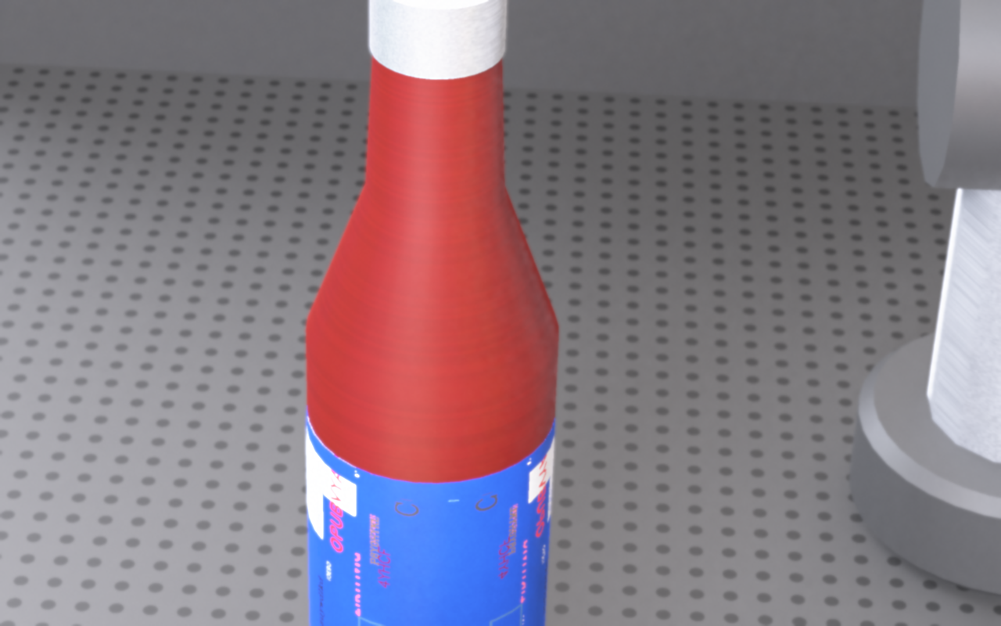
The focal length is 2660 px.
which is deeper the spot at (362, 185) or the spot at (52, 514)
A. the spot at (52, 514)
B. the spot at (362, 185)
B
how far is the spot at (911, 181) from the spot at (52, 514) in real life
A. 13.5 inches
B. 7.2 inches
A
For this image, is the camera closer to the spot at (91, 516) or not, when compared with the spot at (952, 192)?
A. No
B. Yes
B
